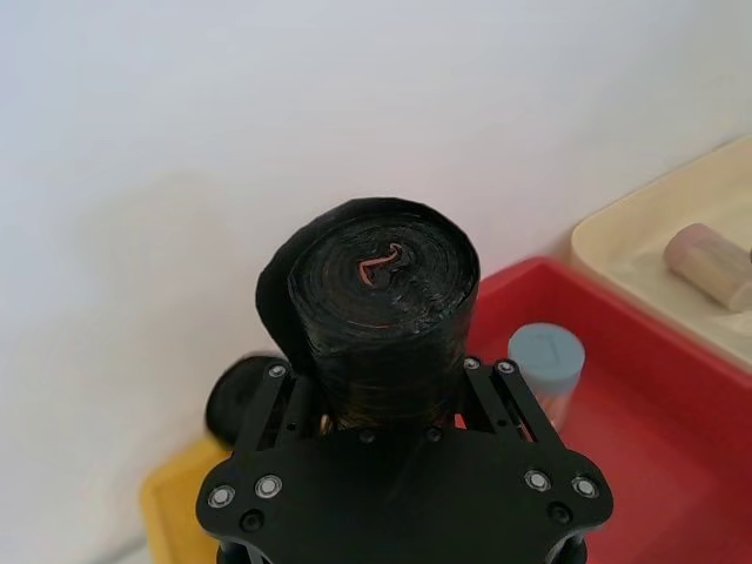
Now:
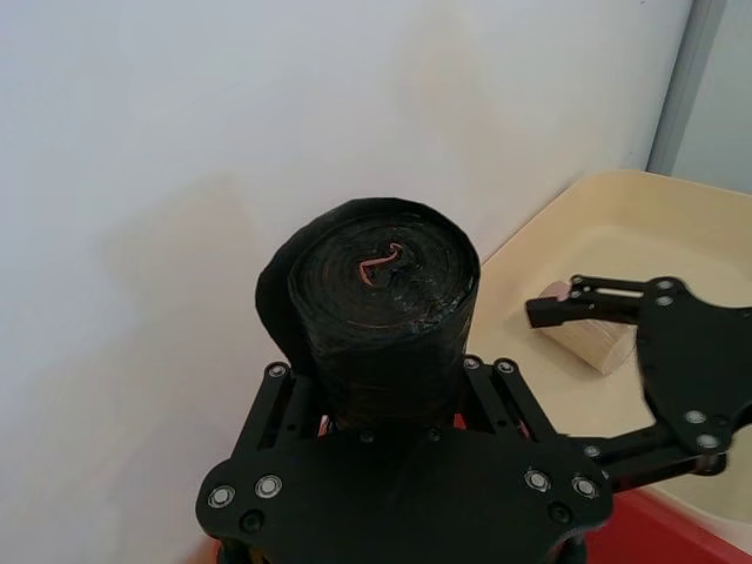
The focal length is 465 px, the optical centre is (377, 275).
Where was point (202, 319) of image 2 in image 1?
[412, 160]
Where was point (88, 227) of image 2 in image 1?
[369, 66]
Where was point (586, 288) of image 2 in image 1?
moved
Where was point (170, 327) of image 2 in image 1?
[393, 158]
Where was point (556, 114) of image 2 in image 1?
[731, 60]
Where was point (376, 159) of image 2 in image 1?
[557, 66]
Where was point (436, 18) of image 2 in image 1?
out of view
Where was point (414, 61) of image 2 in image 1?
out of view
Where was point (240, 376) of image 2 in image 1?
hidden
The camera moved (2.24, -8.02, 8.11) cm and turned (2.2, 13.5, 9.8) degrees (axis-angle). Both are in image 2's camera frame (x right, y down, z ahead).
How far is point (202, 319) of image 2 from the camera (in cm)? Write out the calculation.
Match in image 1: (412, 160)
Lens distortion: small
Corrected for the turn = (412, 160) rotated by (-2.2, -13.5, -9.8) degrees = (284, 182)
Shift in y = 182 - 319 = -137 px
Pixels from centre = 182 - 275 = -93 px
Depth = (focal length * move down - pixels from centre * move ahead) / shift = (465 * (-8.02) - (-93) * 8.11) / (-137) = (-3729.3 - (-754.23)) / (-137) = -2975.07 / (-137) = 21.7 cm
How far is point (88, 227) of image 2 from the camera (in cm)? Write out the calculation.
Match in image 1: (369, 66)
Lens distortion: small
Corrected for the turn = (369, 66) rotated by (-2.2, -13.5, -9.8) degrees = (223, 93)
Shift in x = 223 - 88 = 135 px
Pixels from centre = 223 - 377 = -154 px
Depth = (focal length * move right - pixels from centre * move ahead) / shift = (465 * 2.24 - (-154) * 8.11) / 135 = (1041.6 - (-1248.94)) / 135 = 2290.54 / 135 = 17.0 cm
